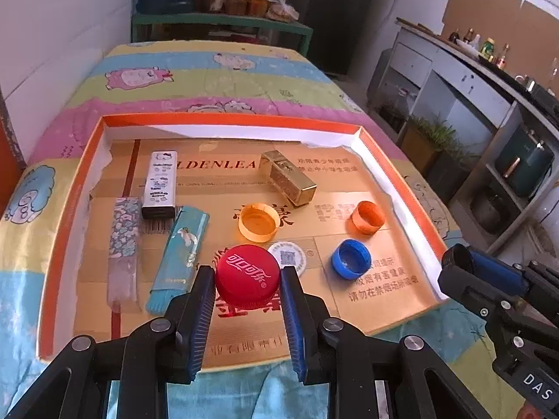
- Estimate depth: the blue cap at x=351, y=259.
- 7.8 inches
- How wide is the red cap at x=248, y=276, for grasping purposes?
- 1.1 inches
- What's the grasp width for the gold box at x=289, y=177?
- 1.0 inches
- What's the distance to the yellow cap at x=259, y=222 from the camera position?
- 8.0 inches
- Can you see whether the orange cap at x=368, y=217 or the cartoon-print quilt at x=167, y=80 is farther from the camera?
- the cartoon-print quilt
